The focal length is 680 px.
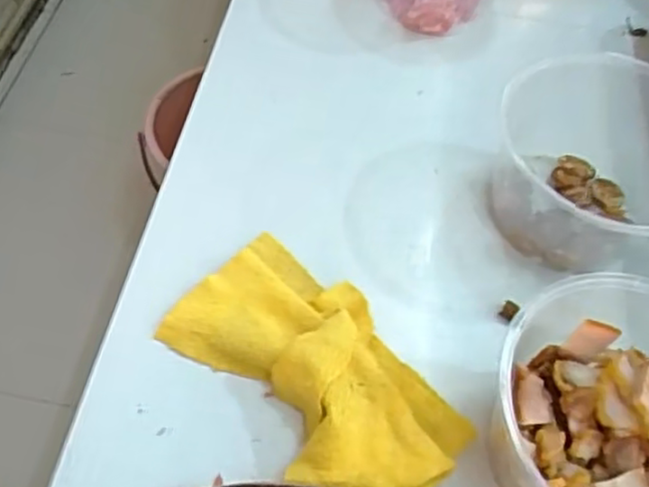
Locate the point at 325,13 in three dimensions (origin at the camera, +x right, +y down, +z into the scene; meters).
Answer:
(0.001, -0.252, 0.722)

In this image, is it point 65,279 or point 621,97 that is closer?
point 621,97

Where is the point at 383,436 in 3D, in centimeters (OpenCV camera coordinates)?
(3.7, 12.4, 46.4)

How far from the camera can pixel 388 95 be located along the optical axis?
2.158 feet

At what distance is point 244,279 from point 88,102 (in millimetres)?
1271

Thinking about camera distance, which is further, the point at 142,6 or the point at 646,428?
the point at 142,6

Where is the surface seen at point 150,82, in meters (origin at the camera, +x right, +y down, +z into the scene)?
(-0.421, -0.388, 1.567)

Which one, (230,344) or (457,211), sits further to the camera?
(457,211)

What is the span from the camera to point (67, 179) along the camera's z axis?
61.66 inches

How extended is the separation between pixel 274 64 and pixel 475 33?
0.22m

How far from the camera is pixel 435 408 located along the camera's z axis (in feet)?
1.65

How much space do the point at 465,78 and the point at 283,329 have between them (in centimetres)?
33.7

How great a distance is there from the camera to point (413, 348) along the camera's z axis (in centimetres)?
53.9

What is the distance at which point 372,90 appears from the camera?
0.66 m

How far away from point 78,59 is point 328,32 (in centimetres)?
115.1

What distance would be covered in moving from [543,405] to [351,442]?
126 millimetres

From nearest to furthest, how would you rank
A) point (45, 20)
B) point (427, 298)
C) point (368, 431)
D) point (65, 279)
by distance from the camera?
1. point (368, 431)
2. point (427, 298)
3. point (65, 279)
4. point (45, 20)

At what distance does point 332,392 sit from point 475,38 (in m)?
0.45

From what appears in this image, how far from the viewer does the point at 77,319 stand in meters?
1.53

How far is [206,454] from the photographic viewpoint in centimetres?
47.5

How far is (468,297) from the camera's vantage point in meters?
0.56

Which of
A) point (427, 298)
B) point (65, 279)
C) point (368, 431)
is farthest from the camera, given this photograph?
point (65, 279)

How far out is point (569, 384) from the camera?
47.9 cm
